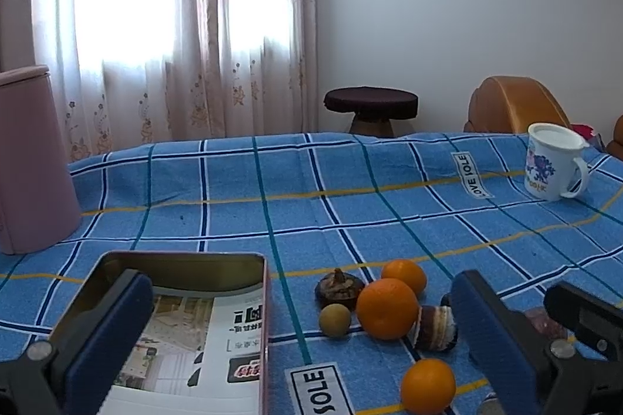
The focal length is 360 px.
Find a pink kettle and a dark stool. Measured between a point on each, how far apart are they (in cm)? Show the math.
Pink kettle: at (8, 163), depth ≈ 31.0 cm
Dark stool: at (371, 104), depth ≈ 211.2 cm
Difference across the image ≈ 86.1 cm
Depth difference = 211.2 - 31.0 = 180.2 cm
Straight-line distance = √(difference across the image² + depth difference²) = √(86.1² + 180.2²) = 199.7 cm
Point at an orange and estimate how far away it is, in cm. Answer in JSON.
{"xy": [427, 387], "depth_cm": 17.5}
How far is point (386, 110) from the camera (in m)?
2.132
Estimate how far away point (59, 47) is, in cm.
86.2
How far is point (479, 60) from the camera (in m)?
2.232
